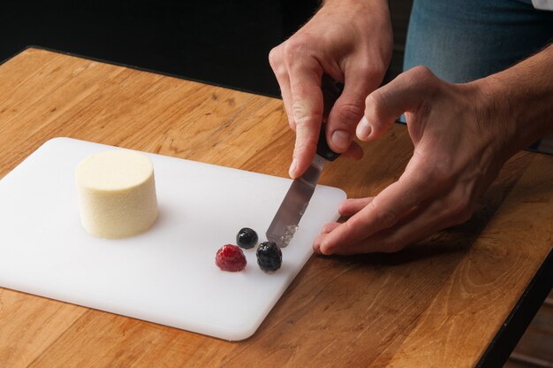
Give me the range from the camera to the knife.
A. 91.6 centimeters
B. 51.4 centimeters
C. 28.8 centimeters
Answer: A
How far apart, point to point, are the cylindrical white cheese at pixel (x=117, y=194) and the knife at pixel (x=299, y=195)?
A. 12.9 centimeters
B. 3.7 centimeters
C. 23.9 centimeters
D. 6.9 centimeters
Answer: A
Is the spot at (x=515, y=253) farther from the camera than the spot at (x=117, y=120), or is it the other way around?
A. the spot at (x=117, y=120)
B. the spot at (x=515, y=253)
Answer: A
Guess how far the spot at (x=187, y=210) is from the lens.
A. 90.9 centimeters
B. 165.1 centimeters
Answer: A
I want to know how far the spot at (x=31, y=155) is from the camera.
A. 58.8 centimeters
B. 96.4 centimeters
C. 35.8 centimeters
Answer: B
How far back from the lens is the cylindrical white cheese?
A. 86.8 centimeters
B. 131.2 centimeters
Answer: A
